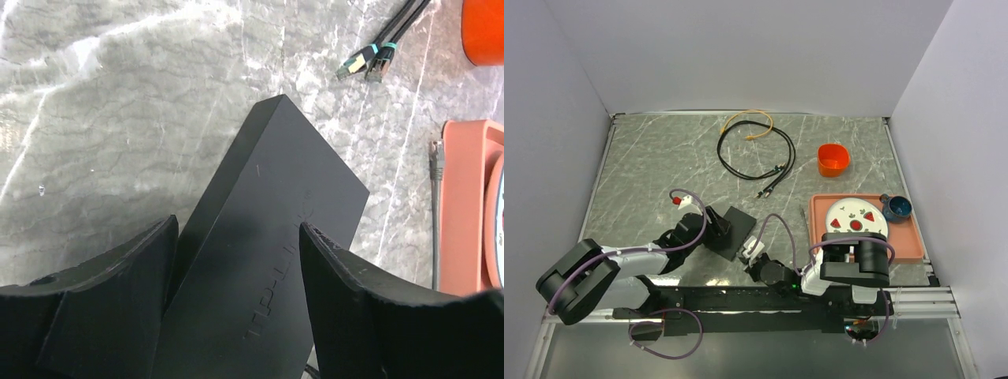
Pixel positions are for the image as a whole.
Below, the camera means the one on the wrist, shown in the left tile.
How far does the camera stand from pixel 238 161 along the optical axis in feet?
0.509

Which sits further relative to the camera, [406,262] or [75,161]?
[406,262]

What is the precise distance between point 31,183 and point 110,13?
8.1 centimetres

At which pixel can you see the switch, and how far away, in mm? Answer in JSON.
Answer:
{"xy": [276, 237], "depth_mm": 162}

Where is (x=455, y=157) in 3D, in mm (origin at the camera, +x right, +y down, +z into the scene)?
(224, -37, 335)

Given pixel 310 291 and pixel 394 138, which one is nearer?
pixel 310 291

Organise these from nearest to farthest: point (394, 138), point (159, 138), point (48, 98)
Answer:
point (48, 98) → point (159, 138) → point (394, 138)

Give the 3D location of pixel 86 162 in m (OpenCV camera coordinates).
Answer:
(-0.070, -0.012, 0.131)

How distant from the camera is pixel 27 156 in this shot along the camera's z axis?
119 millimetres

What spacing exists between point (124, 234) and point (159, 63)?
0.084 metres

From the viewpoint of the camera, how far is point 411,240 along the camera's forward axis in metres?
0.306

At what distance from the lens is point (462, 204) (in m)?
0.325

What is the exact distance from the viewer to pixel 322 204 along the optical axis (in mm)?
184

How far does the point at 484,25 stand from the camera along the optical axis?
1.181 feet

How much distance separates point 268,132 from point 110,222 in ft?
0.283

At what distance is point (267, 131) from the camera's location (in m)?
0.156

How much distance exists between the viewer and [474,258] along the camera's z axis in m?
0.314

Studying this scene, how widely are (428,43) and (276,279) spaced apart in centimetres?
31.4
